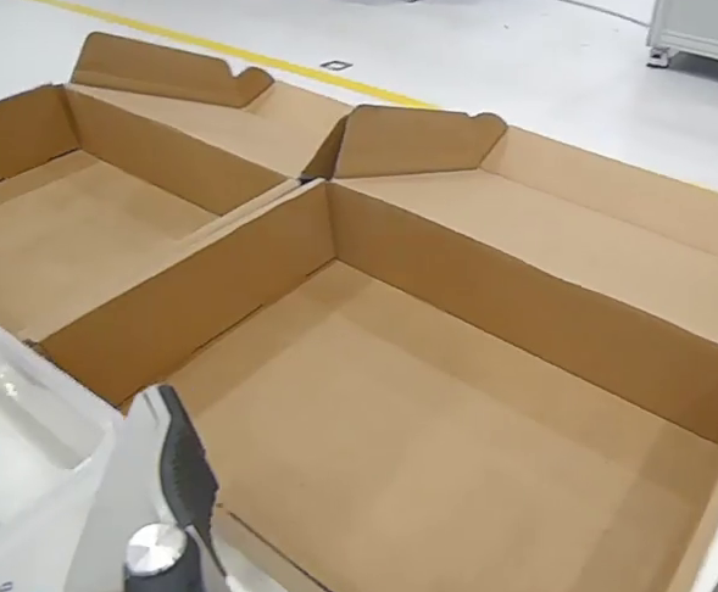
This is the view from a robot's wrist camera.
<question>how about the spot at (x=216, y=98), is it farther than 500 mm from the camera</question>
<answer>yes</answer>
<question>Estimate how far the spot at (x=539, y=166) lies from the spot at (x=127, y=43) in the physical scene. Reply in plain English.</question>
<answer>Straight-line distance, the spot at (x=127, y=43) to the spot at (x=539, y=166): 422 mm.</answer>
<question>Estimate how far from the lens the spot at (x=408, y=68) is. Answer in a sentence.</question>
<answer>The spot at (x=408, y=68) sits 2793 mm from the camera.</answer>
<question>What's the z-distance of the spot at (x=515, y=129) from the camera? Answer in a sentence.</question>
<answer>The depth at the spot at (x=515, y=129) is 593 mm.</answer>
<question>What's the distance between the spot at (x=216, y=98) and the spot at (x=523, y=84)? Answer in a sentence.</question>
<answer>Between the spot at (x=216, y=98) and the spot at (x=523, y=84), the distance is 2201 mm.</answer>
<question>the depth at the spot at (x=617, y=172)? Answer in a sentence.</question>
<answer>The image puts the spot at (x=617, y=172) at a depth of 529 mm.</answer>
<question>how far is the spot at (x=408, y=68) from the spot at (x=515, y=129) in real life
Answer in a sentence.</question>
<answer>The vector from the spot at (x=515, y=129) to the spot at (x=408, y=68) has a length of 2366 mm.</answer>
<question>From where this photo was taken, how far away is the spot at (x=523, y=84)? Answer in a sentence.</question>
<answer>By my estimate, the spot at (x=523, y=84) is 2626 mm from the camera.</answer>
